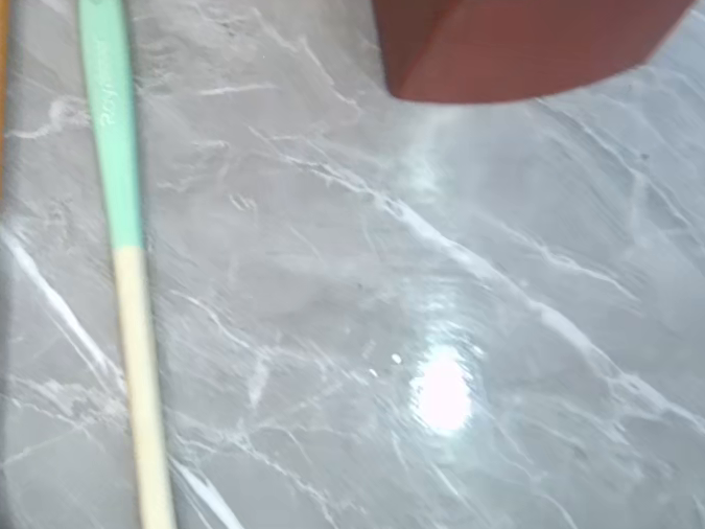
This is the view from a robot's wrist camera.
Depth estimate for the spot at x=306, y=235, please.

26.8 centimetres

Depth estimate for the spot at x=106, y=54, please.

25.4 centimetres

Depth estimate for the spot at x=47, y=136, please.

25.7 centimetres

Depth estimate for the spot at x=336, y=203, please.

27.1 centimetres

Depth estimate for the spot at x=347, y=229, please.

27.0 centimetres

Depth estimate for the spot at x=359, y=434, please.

26.2 centimetres

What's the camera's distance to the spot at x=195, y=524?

25.0 centimetres

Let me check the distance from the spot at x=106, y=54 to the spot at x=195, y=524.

16.6 centimetres

